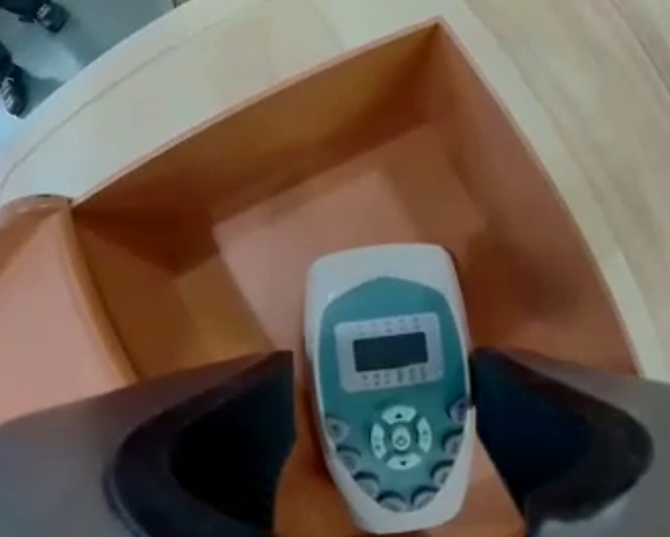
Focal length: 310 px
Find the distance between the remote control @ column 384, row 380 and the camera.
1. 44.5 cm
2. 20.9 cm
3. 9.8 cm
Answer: 3
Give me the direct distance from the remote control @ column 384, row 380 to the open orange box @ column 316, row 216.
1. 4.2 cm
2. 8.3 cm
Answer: 2
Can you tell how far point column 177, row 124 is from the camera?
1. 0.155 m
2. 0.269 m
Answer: 1
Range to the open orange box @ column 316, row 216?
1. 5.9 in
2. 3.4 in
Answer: 1
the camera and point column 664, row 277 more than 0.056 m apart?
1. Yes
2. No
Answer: 1
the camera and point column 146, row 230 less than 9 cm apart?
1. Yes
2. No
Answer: 2
